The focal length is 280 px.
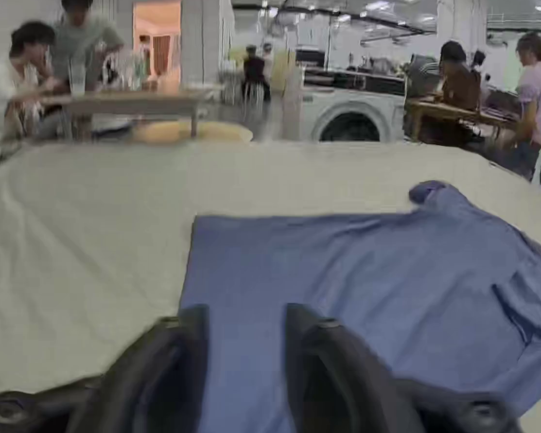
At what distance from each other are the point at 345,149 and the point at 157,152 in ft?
2.18

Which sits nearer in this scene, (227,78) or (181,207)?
(181,207)

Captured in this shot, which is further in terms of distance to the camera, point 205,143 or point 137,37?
point 137,37

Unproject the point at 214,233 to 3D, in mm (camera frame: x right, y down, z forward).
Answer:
(-90, 28, 442)

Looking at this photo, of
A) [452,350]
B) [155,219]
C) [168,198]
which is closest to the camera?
[452,350]

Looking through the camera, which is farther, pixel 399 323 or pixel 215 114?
pixel 215 114

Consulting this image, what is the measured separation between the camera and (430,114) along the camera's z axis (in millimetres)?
1342

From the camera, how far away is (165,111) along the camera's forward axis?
41.71 inches

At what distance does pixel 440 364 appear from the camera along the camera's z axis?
247 mm

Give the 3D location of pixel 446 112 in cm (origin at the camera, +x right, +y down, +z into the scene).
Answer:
(102.2, -55.5, 131.3)

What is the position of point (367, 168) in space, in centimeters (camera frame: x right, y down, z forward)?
(29.2, -13.6, 79.1)

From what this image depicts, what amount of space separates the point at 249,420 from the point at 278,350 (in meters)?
0.08

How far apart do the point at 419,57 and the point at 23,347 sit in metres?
2.92

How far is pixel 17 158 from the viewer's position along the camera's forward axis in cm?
69.0

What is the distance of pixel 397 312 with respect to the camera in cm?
32.0

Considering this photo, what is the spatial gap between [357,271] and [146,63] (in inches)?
45.82

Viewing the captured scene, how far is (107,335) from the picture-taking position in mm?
256

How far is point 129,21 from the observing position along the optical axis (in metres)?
4.44

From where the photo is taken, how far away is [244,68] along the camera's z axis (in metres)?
5.32

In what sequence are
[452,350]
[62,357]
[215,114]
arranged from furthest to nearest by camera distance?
1. [215,114]
2. [452,350]
3. [62,357]

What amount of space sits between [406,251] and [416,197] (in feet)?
0.70

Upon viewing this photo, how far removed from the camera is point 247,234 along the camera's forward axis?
0.45m

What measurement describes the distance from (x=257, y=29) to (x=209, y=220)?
7.70 meters
